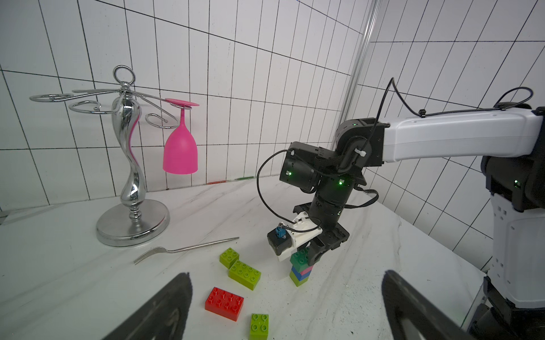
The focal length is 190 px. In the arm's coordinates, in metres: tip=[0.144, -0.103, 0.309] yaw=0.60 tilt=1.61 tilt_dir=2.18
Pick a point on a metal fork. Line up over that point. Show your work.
Metal fork: at (156, 250)
Going straight down, the gripper lands: below the image
Gap right in the image: about -0.222 m
Gap up in the image: about 0.249 m
Image right, in the arm's axes = (cos(yaw), sin(yaw)) = (cos(0.60), sin(0.60)) = (0.825, 0.565)
Image up, in the arm's axes = (-sin(yaw), cos(yaw)) = (-0.565, 0.825)
Move = gap right * image right + gap up * image up = -0.222 * (0.825, 0.565) + 0.249 * (-0.565, 0.825) = (-0.324, 0.080) m
Goal = tip + move = (0.144, -0.103) + (-0.324, 0.080) = (-0.180, -0.023) m
Length of the move = sqrt((-0.324)^2 + 0.080^2) = 0.334 m
Lined up to begin with (within 0.02 m)? 0.334 >= 0.02, so no
